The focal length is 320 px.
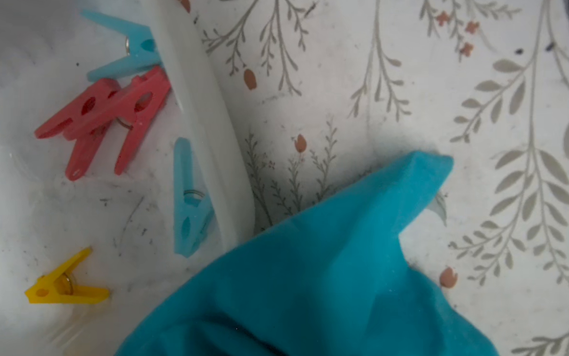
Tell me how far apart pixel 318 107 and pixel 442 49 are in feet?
0.162

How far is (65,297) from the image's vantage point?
182 millimetres

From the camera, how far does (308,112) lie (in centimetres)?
14.9

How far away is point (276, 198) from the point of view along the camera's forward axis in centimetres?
16.1

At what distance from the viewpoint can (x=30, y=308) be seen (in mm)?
202

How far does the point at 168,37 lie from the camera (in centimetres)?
9.5

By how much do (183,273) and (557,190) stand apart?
171 millimetres

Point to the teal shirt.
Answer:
(297,298)

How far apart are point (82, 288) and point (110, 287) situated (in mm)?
19

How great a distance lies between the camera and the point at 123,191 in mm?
177

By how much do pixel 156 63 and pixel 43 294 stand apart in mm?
154

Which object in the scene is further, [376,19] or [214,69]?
[214,69]

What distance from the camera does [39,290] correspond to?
0.187 metres

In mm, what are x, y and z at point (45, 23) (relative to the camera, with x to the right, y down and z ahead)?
(-120, -72, 161)

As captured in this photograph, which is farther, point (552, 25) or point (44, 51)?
point (44, 51)

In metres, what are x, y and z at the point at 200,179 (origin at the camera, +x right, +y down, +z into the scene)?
(-0.044, 0.001, 0.164)

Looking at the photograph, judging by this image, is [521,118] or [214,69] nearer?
[521,118]

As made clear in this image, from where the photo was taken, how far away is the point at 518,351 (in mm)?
140
